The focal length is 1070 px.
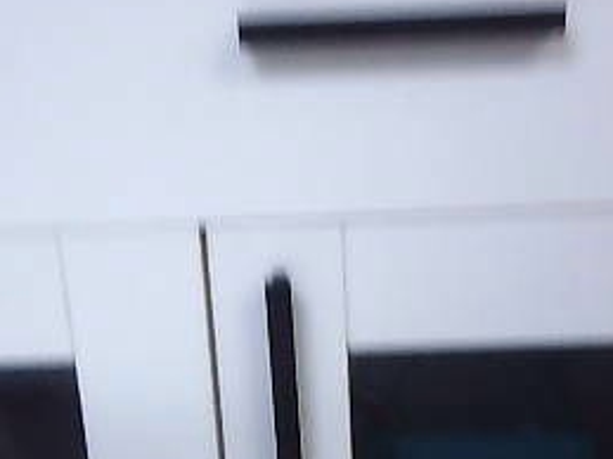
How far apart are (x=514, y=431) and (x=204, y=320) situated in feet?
0.601

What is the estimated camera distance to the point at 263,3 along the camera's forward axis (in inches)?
19.97

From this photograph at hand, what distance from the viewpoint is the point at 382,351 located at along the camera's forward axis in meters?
0.568

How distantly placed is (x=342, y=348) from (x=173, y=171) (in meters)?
0.127

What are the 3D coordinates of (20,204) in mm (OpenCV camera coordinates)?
(-143, -12, 539)

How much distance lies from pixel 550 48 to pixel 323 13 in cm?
10.8

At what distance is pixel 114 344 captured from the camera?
0.562m

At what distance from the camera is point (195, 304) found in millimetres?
554

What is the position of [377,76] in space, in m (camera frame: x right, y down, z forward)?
(0.034, -0.073, 0.517)

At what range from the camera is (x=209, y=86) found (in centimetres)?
51.9

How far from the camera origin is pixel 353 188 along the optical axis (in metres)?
0.534

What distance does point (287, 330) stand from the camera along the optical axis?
0.544 m

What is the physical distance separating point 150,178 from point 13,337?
0.115 metres

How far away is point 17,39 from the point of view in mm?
514

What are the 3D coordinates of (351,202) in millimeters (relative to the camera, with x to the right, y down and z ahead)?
(22, -13, 536)

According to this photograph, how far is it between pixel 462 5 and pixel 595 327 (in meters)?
0.179

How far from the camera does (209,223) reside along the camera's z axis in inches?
21.29

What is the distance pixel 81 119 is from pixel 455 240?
19.4 cm
